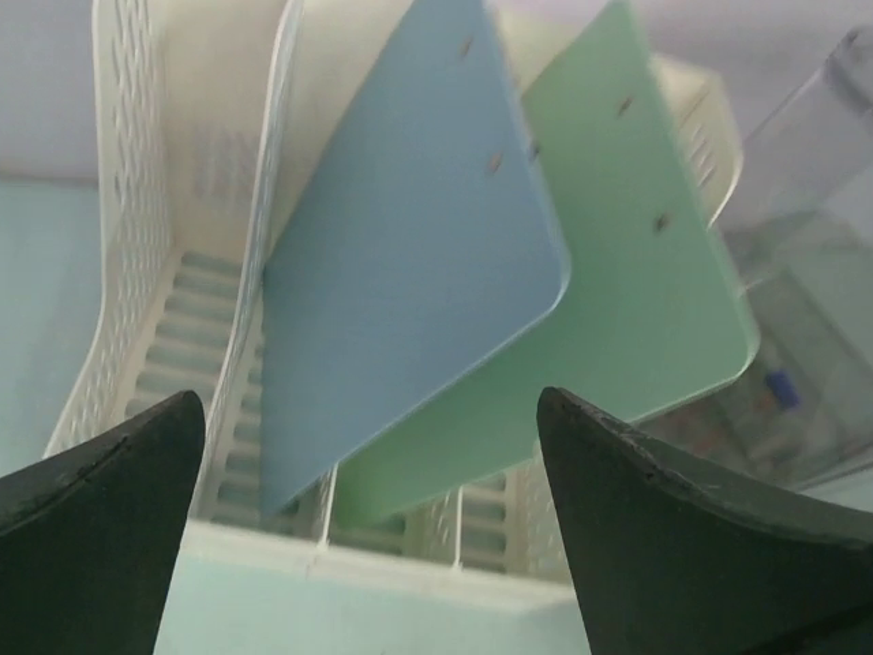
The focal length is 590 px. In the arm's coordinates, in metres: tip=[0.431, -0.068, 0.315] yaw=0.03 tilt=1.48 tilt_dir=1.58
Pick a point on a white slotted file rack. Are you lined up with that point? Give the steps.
White slotted file rack: at (139, 272)
Where the gripper would land, going straight down: (269, 602)
Error right in the picture ≈ -0.114 m
Error up in the picture ≈ 0.194 m
Picture right, in the arm's axes = (cos(yaw), sin(yaw)) = (cos(0.03), sin(0.03)) = (1.000, 0.030)
Picture up, in the arm's axes = (-sin(yaw), cos(yaw)) = (-0.030, 1.000)
Move = error right × picture right + error up × picture up = -0.114 × (1.000, 0.030) + 0.194 × (-0.030, 1.000) = (-0.120, 0.191) m
New position = tip + move = (0.431, -0.068) + (-0.120, 0.191) = (0.311, 0.123) m
Length of the move = √((-0.120)² + 0.191²) = 0.226 m
Lined up (within 0.02 m)? 0.226 ≥ 0.02, so no
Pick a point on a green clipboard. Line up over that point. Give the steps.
Green clipboard: at (643, 259)
Where the gripper would land, going straight down: (269, 602)
Error right in the picture ≈ 0.131 m
Error up in the picture ≈ 0.099 m
Picture right, in the arm's axes = (cos(yaw), sin(yaw)) = (cos(0.03), sin(0.03)) = (1.000, 0.030)
Picture up, in the arm's axes = (-sin(yaw), cos(yaw)) = (-0.030, 1.000)
Move = error right × picture right + error up × picture up = 0.131 × (1.000, 0.030) + 0.099 × (-0.030, 1.000) = (0.128, 0.103) m
New position = tip + move = (0.431, -0.068) + (0.128, 0.103) = (0.559, 0.035) m
Length of the move = √(0.128² + 0.103²) = 0.164 m
Lined up to begin with (within 0.02 m)? 0.164 ≥ 0.02, so no
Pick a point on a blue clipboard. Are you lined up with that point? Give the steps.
Blue clipboard: at (405, 259)
Where the gripper would land, going straight down: (269, 602)
Error right in the picture ≈ 0.037 m
Error up in the picture ≈ 0.117 m
Picture right, in the arm's axes = (cos(yaw), sin(yaw)) = (cos(0.03), sin(0.03)) = (1.000, 0.030)
Picture up, in the arm's axes = (-sin(yaw), cos(yaw)) = (-0.030, 1.000)
Move = error right × picture right + error up × picture up = 0.037 × (1.000, 0.030) + 0.117 × (-0.030, 1.000) = (0.033, 0.118) m
New position = tip + move = (0.431, -0.068) + (0.033, 0.118) = (0.464, 0.050) m
Length of the move = √(0.033² + 0.118²) = 0.123 m
Lined up (within 0.02 m)? 0.123 ≥ 0.02, so no
